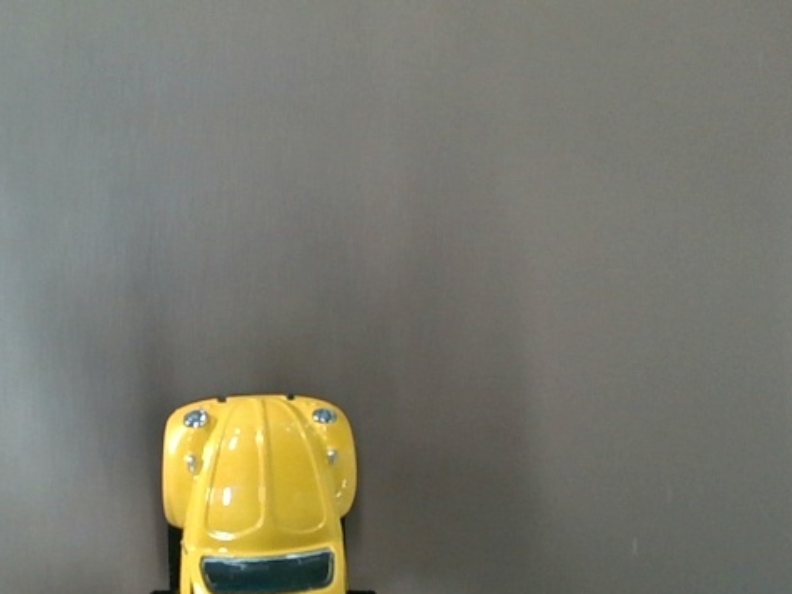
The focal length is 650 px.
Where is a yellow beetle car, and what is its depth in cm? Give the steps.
Position in the image: (257, 466)
Opposite edges: (180, 584), (345, 584)
Apparent size = 345 - 180 = 165 px
Physical size ≈ 3.7 cm
Distance from the camera = focal length * physical size / apparent size = 650 * 3.7 / 165 = 14.6 cm
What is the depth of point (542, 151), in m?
0.18
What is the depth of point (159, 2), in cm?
16.4
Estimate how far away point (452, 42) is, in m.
0.18
